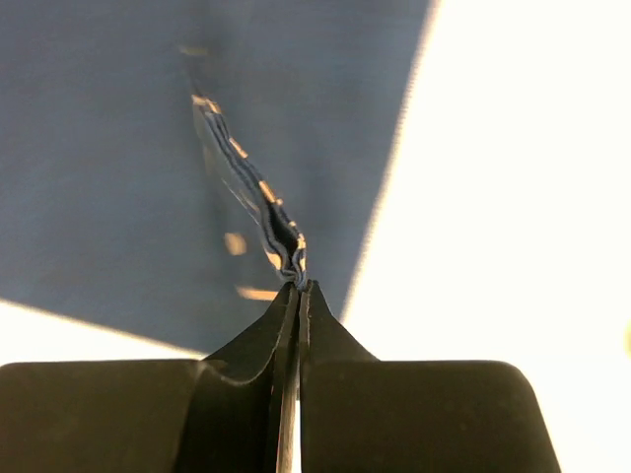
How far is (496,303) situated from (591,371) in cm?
7.8

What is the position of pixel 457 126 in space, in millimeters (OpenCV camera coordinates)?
(77, -62, 213)

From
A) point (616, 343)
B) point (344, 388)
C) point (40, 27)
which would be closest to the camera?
point (344, 388)

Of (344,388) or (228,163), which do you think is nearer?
(344,388)

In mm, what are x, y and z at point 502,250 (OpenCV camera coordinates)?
(107, 7, 225)

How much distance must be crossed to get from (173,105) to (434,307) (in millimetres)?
187

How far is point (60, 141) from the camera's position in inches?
8.34

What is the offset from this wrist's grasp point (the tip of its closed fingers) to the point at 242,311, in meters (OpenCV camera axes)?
(-0.039, 0.024, 0.081)

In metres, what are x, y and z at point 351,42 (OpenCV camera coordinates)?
(0.018, -0.104, 0.204)

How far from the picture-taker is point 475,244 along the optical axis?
0.224 meters

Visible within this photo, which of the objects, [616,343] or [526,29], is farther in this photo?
[616,343]

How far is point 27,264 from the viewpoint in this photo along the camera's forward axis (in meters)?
0.224

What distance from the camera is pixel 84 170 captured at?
21.5 cm

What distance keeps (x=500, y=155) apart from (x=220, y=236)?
6.43 inches

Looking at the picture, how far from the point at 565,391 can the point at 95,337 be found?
292 millimetres

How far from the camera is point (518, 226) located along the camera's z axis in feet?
0.729

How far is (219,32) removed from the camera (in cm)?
20.3

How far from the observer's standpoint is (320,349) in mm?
83

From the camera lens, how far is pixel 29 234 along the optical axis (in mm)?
221

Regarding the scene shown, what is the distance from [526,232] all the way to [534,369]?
0.087 meters

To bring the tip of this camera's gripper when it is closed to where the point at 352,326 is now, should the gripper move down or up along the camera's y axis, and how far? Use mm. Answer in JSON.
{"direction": "down", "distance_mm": 33}

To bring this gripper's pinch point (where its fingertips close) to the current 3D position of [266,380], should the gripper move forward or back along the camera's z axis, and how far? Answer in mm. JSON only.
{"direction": "back", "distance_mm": 90}

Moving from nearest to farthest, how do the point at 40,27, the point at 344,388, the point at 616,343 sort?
1. the point at 344,388
2. the point at 40,27
3. the point at 616,343

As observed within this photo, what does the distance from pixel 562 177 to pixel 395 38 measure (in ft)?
0.397

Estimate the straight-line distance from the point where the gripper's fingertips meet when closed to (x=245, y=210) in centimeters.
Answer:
8.5

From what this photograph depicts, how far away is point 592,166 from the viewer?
21.7 centimetres
